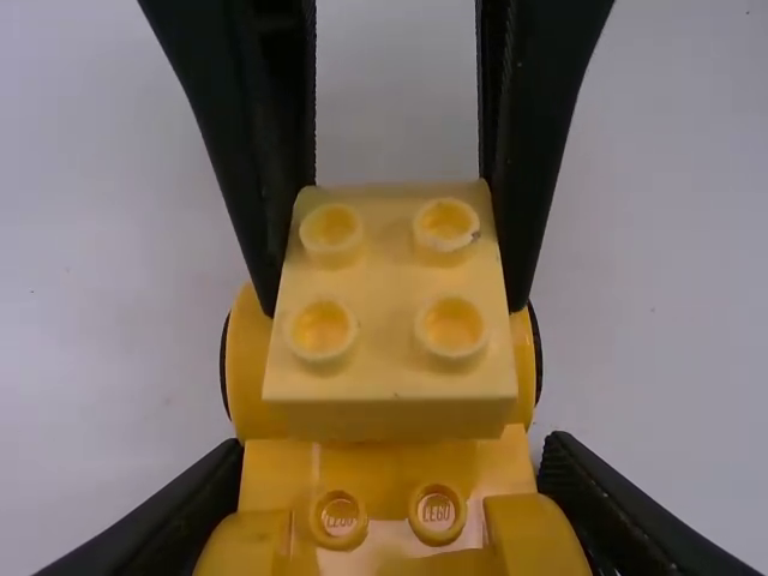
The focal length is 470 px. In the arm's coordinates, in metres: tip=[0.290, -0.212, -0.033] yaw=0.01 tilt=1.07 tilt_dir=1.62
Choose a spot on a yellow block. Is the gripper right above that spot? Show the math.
Yellow block: at (390, 345)
Spot straight below the gripper: (396, 462)
Error right in the image ≈ 0.003 m
Error up in the image ≈ 0.005 m
Image right, in the arm's axes = (cos(yaw), sin(yaw)) = (cos(0.01), sin(0.01)) = (1.000, 0.010)
Image up, in the arm's axes = (-sin(yaw), cos(yaw)) = (-0.010, 1.000)
Move = error right * image right + error up * image up = 0.003 * (1.000, 0.010) + 0.005 * (-0.010, 1.000) = (0.003, 0.005) m
Goal = tip + move = (0.290, -0.212) + (0.003, 0.005) = (0.293, -0.207) m
Distance to move = sqrt(0.003^2 + 0.005^2) = 0.006 m
Lined up (within 0.02 m)? 0.006 < 0.02, so yes
